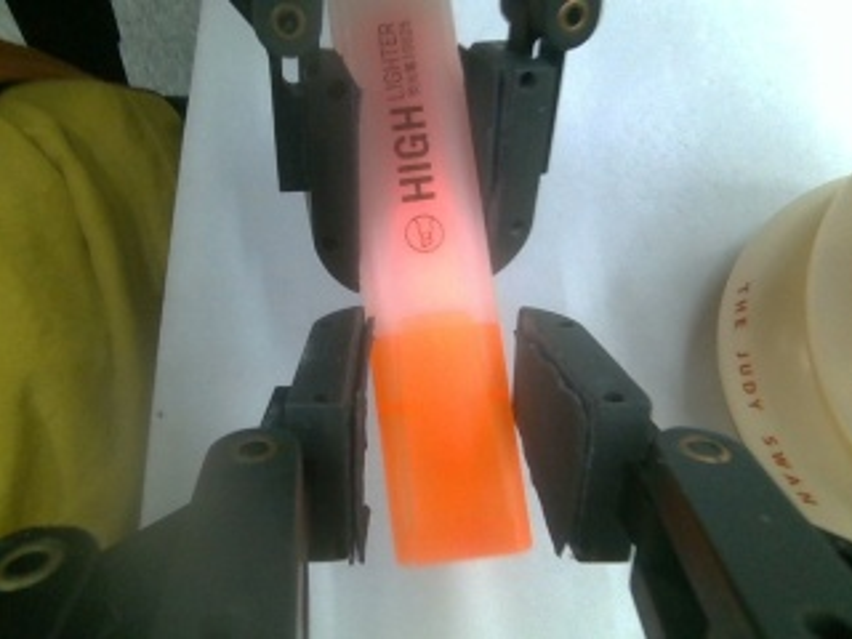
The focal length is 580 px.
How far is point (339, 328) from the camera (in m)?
0.087
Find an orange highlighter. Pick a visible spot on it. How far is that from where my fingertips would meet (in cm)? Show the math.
Where the fingertips would meet: pixel (436, 352), depth ≈ 11.2 cm
Orange highlighter: pixel (448, 435), depth ≈ 8.2 cm
Forward = object depth − fingertip depth = 8.2 − 11.2 = -3.0 cm
Right of the fingertips ≈ -0.1 cm
Down from the fingertips ≈ 1.0 cm
Total distance = √(forward² + right² + down²) = √((-3.0)² + (-0.1)² + 1.0²) = 3.2 cm
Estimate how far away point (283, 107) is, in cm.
9.9
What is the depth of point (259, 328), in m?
0.156
